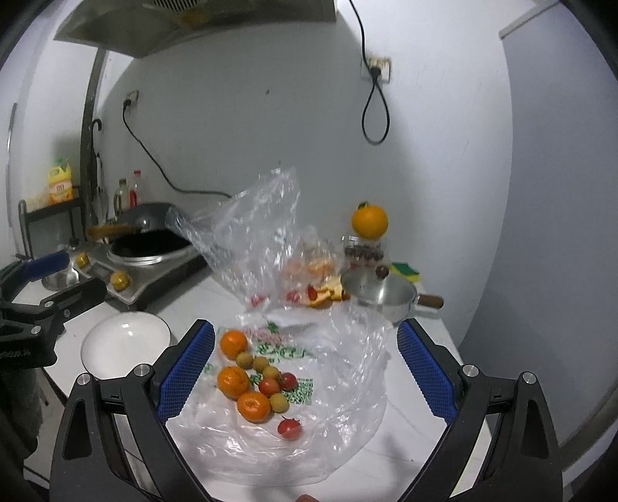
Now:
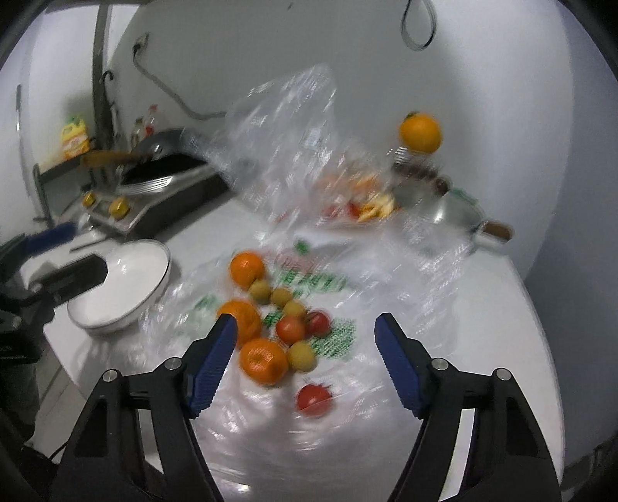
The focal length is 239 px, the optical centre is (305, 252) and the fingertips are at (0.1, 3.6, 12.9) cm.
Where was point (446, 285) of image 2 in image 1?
[374, 353]
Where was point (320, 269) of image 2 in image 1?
[286, 343]
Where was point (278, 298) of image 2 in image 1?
[258, 364]
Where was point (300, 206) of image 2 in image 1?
[270, 293]
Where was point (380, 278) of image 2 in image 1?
[330, 348]
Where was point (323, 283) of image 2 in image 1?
[289, 353]
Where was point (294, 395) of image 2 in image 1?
[275, 427]
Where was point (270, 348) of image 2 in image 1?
[258, 398]
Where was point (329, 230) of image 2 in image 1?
[293, 315]
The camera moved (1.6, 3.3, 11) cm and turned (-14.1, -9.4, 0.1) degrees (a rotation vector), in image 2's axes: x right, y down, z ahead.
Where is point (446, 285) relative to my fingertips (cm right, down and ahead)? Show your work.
Same point in image 1: (374, 353)
Lens distortion: too large to triangulate
Depth by eye ≈ 17.5 cm
Right of the camera ≈ 12.0 cm
Down from the camera ≈ 2.8 cm
Offset = (right, down, depth) - fingertips = (12.0, 2.8, 17.5) - (0.1, 3.6, 12.9) = (11.9, -0.8, 4.6) cm
Between the fingers? no
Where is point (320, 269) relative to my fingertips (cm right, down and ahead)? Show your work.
Same point in image 1: (286, 343)
Lens distortion: too large to triangulate
Depth by eye ≈ 28.4 cm
Right of the camera = (x - centre x) · depth / focal length = (320 - 305) · 28.4 / 239 = 1.8 cm
Down from the camera = (y - centre y) · depth / focal length = (269 - 252) · 28.4 / 239 = 2.0 cm
Offset = (right, down, depth) - fingertips = (1.8, 2.0, 28.4) - (0.1, 3.6, 12.9) = (1.7, -1.6, 15.5) cm
Between the fingers? no
